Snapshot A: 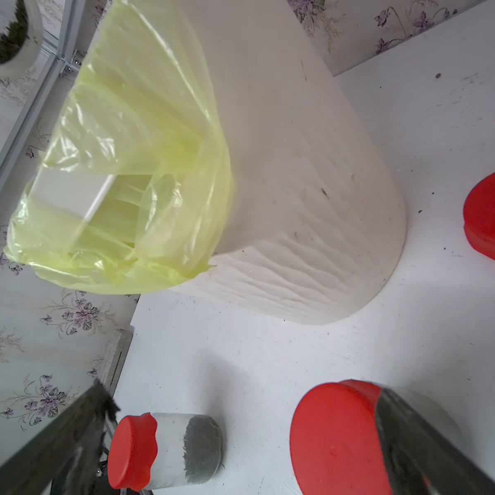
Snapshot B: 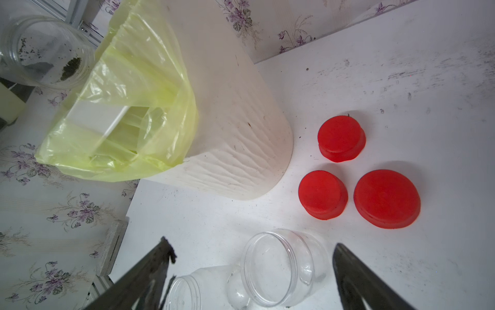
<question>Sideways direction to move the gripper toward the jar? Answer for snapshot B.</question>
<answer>left</answer>
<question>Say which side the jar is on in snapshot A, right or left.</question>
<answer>left</answer>
